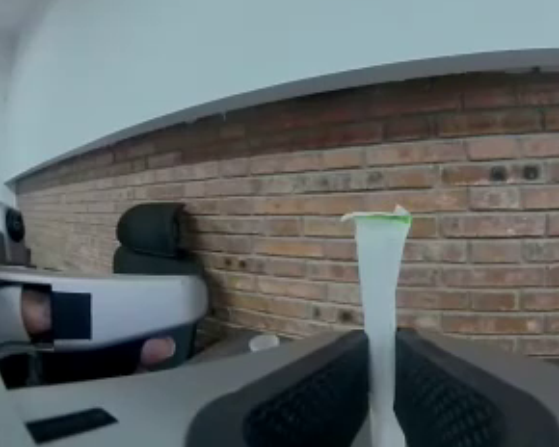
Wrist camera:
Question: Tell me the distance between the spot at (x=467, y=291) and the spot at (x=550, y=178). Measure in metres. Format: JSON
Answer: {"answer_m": 0.310}

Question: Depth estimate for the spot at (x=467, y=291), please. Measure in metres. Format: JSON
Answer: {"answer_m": 0.547}

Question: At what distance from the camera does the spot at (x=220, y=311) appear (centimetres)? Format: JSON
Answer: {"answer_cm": 100.5}

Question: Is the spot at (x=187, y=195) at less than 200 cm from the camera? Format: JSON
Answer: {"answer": true}

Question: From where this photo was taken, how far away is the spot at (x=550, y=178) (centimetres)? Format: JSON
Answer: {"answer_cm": 41.2}

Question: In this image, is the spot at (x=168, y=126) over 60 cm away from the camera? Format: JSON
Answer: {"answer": true}

